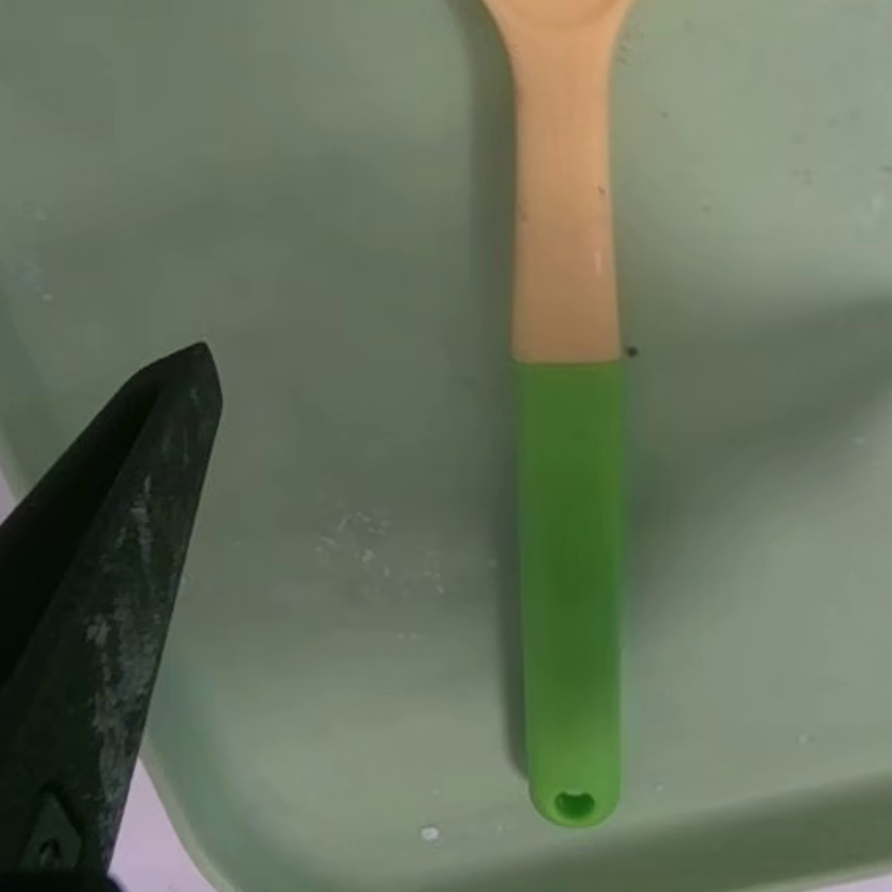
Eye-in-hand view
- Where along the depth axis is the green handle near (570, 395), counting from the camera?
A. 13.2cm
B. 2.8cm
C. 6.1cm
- A
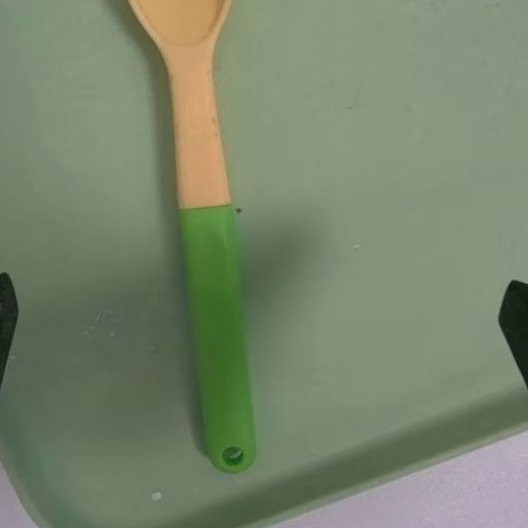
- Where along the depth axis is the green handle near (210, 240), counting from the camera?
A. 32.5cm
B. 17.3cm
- B
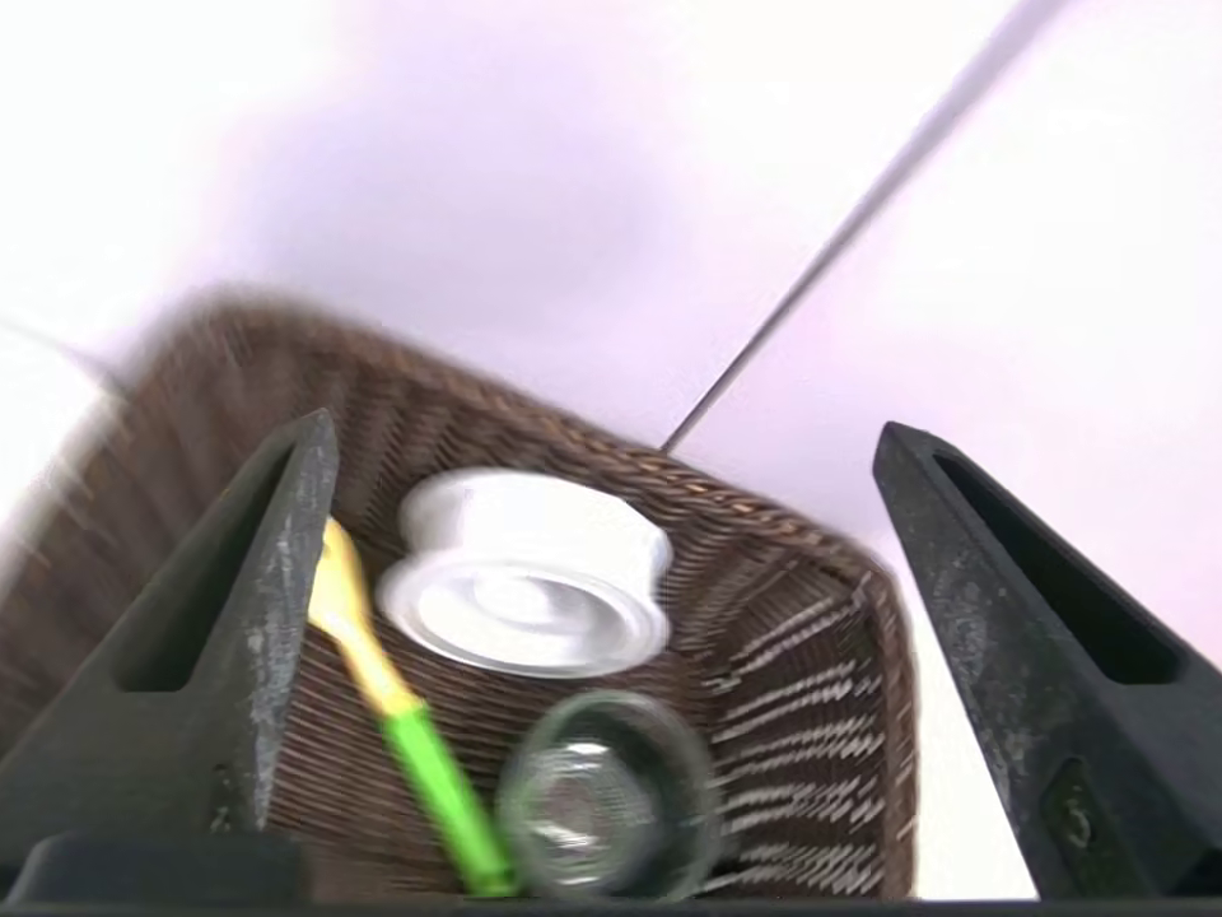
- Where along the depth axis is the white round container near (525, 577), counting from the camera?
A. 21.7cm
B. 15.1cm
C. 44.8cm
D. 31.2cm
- D
